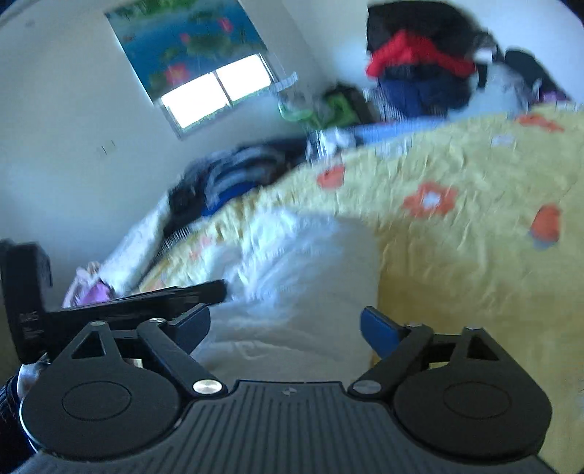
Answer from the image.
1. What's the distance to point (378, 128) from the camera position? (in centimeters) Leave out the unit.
83.1
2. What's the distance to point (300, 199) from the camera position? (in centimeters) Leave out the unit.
66.3
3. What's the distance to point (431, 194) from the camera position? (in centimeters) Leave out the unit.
41.7
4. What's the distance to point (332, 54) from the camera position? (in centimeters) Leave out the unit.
227.2
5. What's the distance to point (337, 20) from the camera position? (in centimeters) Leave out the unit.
189.1
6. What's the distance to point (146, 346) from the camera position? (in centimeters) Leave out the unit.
7.3
